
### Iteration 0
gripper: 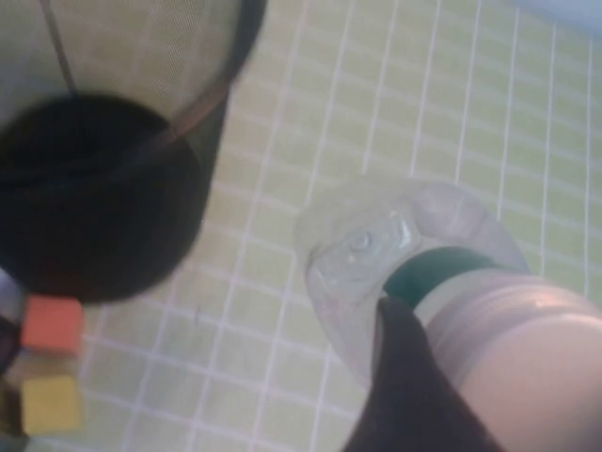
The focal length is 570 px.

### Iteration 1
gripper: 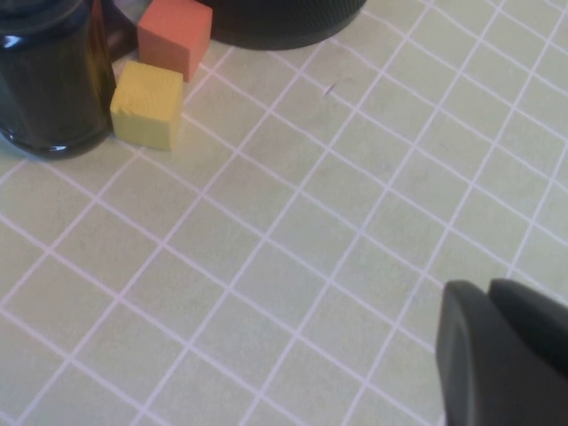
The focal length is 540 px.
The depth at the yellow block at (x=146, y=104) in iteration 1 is 32.0 cm.
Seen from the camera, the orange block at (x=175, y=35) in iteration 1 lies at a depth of 34.1 cm.
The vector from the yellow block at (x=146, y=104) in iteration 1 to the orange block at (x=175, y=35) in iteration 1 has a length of 5.4 cm.
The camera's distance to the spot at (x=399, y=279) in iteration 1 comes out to 35.1 cm.
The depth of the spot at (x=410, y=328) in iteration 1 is 34.0 cm.
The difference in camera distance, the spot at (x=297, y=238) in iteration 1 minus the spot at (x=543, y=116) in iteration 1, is -7.7 cm.
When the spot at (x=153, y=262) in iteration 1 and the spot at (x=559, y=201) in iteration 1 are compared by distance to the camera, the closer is the spot at (x=153, y=262) in iteration 1.
